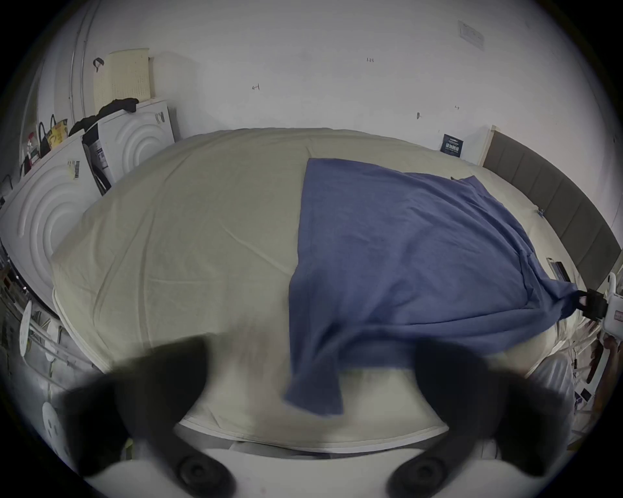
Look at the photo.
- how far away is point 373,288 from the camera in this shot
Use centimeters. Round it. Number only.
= 20
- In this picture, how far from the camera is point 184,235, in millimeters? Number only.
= 253
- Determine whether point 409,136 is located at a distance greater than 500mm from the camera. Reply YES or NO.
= YES
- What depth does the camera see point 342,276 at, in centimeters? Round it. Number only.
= 21
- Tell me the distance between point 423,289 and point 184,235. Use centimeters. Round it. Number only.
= 36
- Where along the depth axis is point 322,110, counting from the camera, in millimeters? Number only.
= 872
